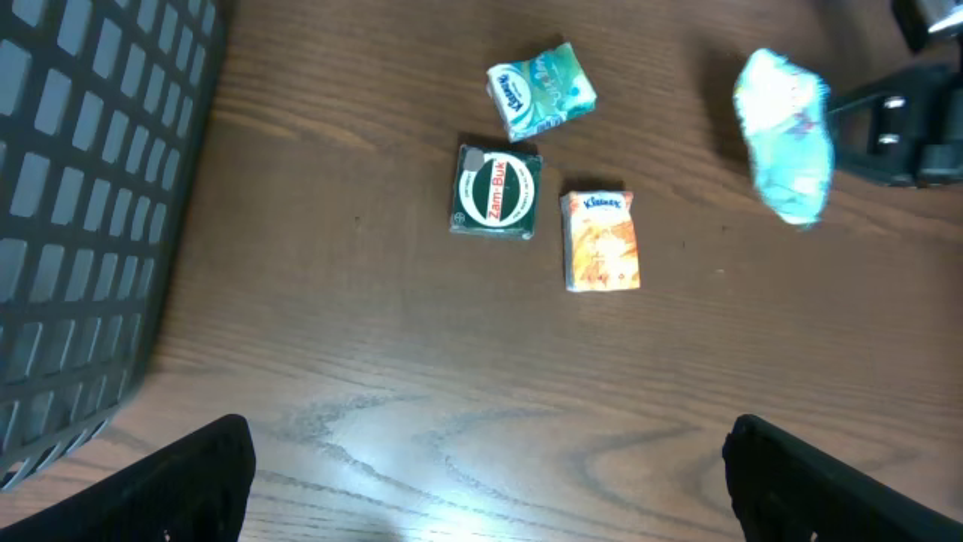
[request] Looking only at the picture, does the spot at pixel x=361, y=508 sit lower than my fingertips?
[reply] yes
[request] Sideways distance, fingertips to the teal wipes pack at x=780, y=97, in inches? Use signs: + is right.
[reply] +7.3
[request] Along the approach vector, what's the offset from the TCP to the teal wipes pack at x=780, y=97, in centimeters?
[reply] 25.1
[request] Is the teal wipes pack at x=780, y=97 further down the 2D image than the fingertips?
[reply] no
